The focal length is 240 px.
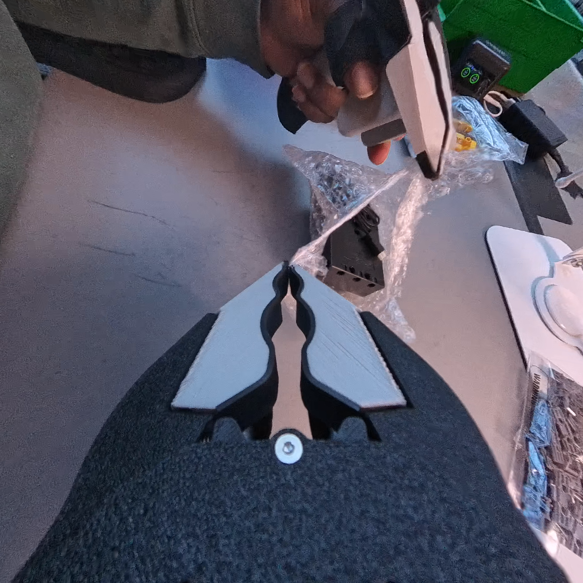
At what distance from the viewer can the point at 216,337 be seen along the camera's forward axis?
0.085 metres

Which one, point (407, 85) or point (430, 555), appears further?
point (407, 85)

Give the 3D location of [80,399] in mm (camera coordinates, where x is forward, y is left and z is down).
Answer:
(148, 128, 65)

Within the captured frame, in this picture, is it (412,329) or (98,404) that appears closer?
(98,404)

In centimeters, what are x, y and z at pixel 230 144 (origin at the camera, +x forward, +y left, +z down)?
(24.8, 6.2, -15.0)

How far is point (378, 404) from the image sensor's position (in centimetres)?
6.4

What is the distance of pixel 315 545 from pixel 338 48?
0.220 meters

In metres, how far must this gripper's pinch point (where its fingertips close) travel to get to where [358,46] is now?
0.133

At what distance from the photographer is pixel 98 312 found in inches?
6.54

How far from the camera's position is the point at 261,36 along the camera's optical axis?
0.202m

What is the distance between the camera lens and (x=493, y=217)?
33.5cm

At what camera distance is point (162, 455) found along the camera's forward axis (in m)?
0.054

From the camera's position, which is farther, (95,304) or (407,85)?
(95,304)

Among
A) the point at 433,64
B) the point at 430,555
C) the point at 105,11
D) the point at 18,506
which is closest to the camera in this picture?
the point at 430,555

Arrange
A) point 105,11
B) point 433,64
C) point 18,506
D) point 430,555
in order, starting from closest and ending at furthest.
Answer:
1. point 430,555
2. point 18,506
3. point 433,64
4. point 105,11

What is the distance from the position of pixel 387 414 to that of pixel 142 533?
55 mm

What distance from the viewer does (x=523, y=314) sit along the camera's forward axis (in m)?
0.280

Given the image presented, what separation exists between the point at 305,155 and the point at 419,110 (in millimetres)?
98

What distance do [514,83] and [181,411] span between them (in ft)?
2.560

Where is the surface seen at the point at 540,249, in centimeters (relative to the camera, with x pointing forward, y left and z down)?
(33.4, -34.0, -5.7)

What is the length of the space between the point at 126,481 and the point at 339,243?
0.493 ft

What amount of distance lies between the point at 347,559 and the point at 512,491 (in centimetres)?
26.9

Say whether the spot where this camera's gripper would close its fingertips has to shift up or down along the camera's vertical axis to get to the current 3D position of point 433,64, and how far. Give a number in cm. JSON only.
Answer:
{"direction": "up", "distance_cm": 12.4}

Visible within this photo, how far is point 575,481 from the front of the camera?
0.208 meters

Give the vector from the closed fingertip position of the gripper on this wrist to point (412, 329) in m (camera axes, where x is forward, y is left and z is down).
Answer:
(0.079, -0.114, 0.051)

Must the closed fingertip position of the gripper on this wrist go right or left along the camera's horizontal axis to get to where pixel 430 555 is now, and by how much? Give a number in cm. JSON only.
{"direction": "right", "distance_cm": 2.2}

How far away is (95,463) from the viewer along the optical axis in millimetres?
53
